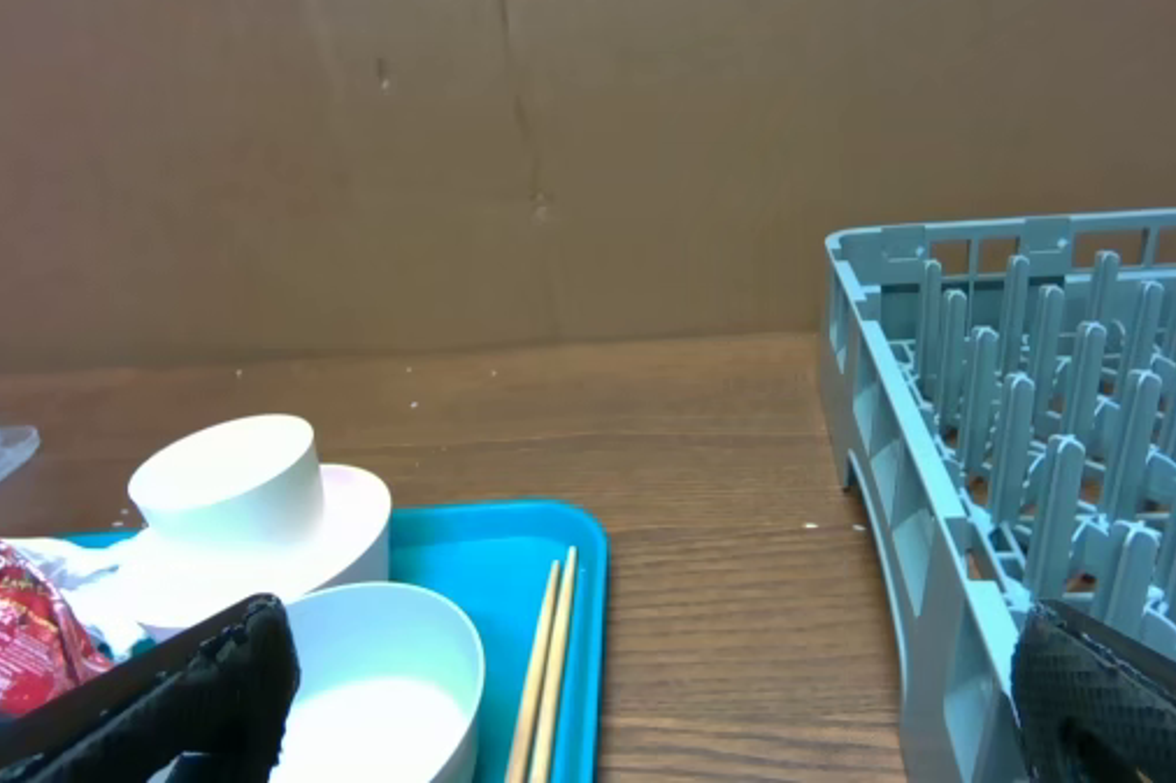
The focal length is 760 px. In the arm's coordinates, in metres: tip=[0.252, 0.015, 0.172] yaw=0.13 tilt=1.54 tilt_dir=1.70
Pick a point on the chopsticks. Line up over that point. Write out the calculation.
Chopsticks: at (545, 667)
Going straight down, the gripper lands: below the picture
Error right in the picture ≈ -0.064 m
Error up in the picture ≈ 0.161 m
Picture right, in the arm's axes = (cos(yaw), sin(yaw)) = (cos(0.13), sin(0.13)) = (0.992, 0.130)
Picture up, in the arm's axes = (-sin(yaw), cos(yaw)) = (-0.130, 0.992)
Move = error right × picture right + error up × picture up = -0.064 × (0.992, 0.130) + 0.161 × (-0.130, 0.992) = (-0.084, 0.151) m
New position = tip + move = (0.252, 0.015) + (-0.084, 0.151) = (0.168, 0.166) m
Distance to move = √((-0.084)² + 0.151²) = 0.173 m
Already lined up (within 0.02 m)? 0.173 ≥ 0.02, so no
